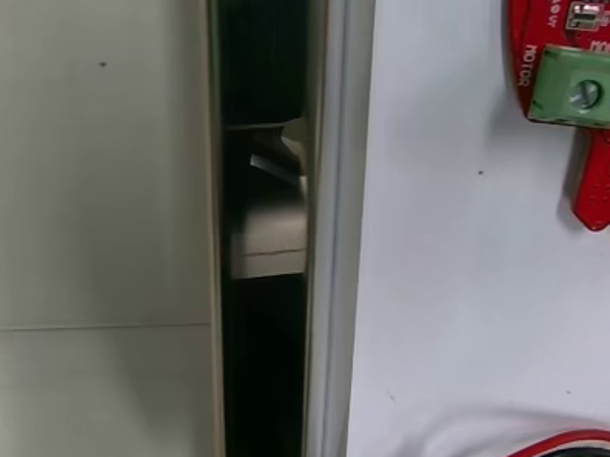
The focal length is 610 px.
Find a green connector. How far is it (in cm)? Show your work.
Position in the image: (584, 88)
Endpoints: (590, 127), (600, 52)
Size in pixels = √((600 − 590)² + (127 − 52)²) = 76 px
Physical size ≈ 1.2 cm
Distance = focal length × physical size / size in pixels = 610 × 1.2 / 76 = 9.6 cm
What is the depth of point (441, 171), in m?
0.105
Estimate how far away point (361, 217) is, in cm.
10.8
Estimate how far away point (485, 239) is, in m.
0.110
